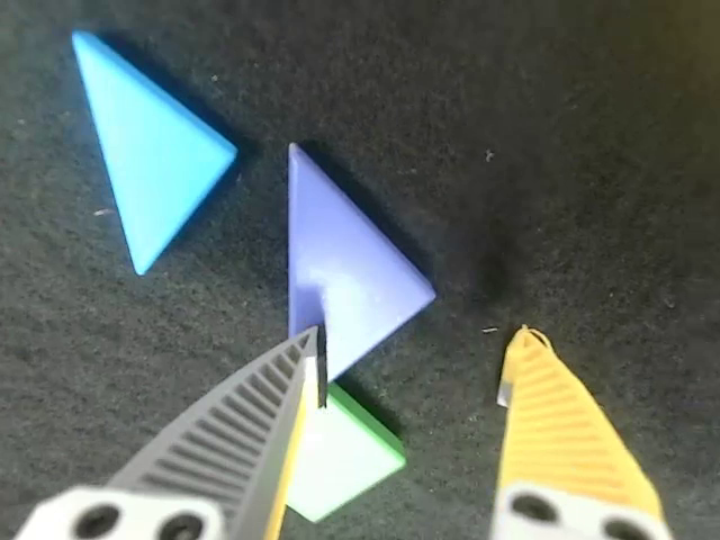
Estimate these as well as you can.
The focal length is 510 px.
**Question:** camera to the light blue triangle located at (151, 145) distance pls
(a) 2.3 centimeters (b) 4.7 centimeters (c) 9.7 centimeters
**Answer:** c

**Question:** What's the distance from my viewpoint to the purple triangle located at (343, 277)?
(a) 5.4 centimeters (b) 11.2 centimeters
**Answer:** b

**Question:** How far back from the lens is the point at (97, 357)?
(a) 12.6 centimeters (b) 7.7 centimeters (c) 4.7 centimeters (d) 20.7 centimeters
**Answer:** a

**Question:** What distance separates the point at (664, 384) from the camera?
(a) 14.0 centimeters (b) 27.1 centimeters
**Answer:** a

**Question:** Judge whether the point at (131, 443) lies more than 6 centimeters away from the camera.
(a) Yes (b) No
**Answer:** a

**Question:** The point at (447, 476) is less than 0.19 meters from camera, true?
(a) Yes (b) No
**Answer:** a

